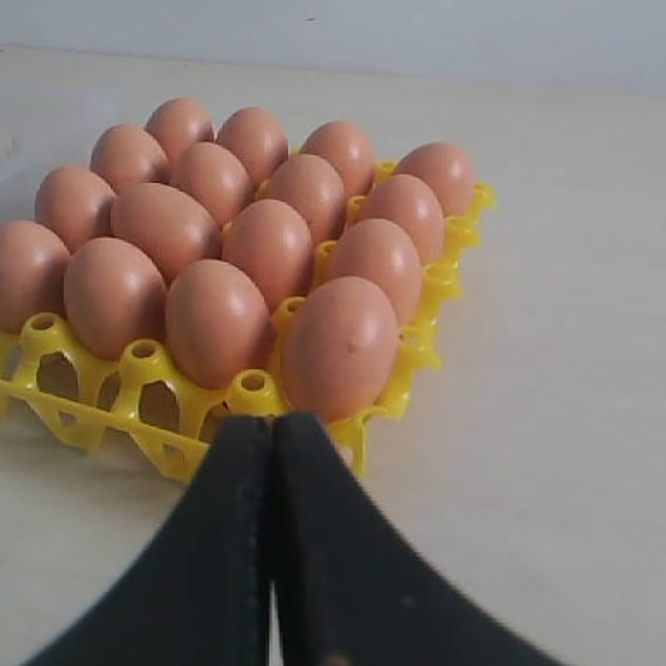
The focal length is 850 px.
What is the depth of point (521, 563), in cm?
31.0
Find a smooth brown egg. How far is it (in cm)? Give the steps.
Location: (116, 290)
Endpoints: (89, 242), (133, 338)
Span in the image = sqrt((133 - 89)**2 + (338 - 242)**2) = 106 px
Physical span ~ 4.4 cm
Depth = focal length * physical span / span in the image = 850 * 4.4 / 106 = 35.3 cm
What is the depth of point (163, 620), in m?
0.070
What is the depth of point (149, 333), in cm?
34.7
